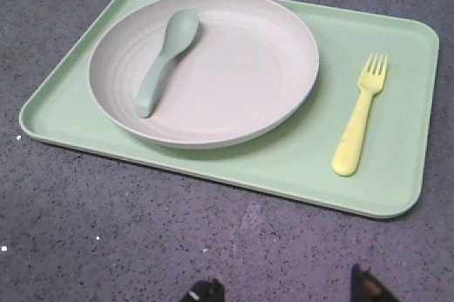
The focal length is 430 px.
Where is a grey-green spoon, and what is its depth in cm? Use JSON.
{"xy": [183, 23], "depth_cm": 47.6}
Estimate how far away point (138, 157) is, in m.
0.380
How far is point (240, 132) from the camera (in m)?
0.402
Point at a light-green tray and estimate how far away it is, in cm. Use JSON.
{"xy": [285, 163], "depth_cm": 38.3}
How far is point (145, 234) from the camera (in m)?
0.347
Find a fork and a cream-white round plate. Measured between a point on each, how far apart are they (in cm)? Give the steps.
Fork: at (372, 76), depth ≈ 43.8 cm
Cream-white round plate: at (247, 73), depth ≈ 44.7 cm
Gap in the image plane ≈ 12.8 cm
Depth gap = 44.7 - 43.8 = 0.9 cm
Distance = sqrt(gap in the image plane^2 + depth gap^2) = sqrt(12.8^2 + 0.9^2) = 12.8 cm
